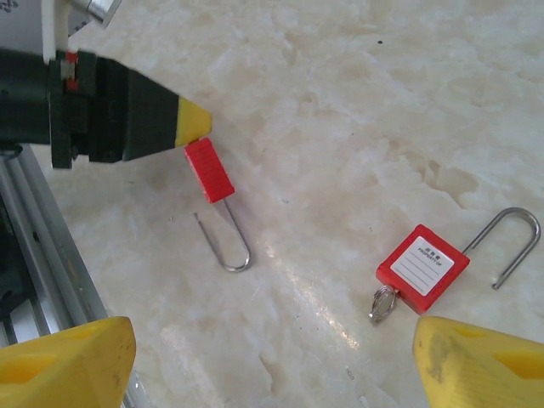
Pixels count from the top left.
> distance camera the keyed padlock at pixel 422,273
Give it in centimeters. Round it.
21 centimeters
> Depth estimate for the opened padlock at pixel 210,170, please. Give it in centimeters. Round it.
24 centimeters
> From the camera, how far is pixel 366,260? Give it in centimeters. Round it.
24 centimeters
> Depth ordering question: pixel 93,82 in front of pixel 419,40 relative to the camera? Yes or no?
yes
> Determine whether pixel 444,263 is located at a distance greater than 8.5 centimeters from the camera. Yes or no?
yes
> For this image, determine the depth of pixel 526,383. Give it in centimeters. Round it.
6 centimeters
